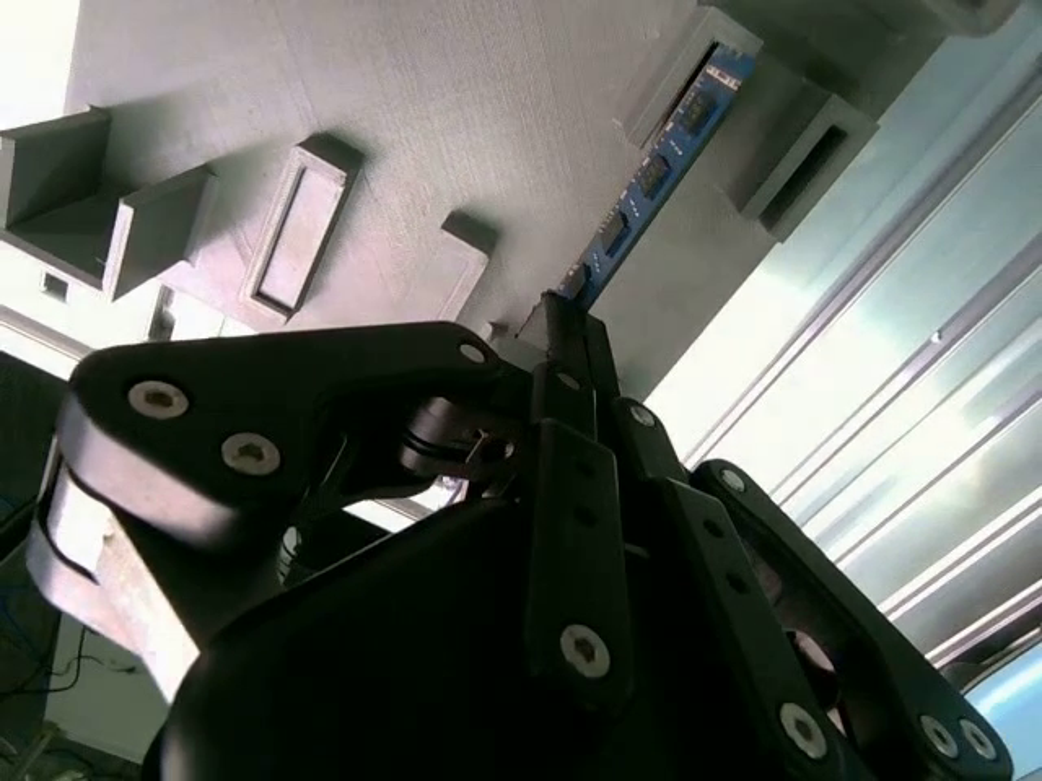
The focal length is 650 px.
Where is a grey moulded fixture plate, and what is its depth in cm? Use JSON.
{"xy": [323, 166], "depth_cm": 18.4}
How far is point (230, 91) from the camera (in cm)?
18.7
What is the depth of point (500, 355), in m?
0.131
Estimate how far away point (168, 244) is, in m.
0.198
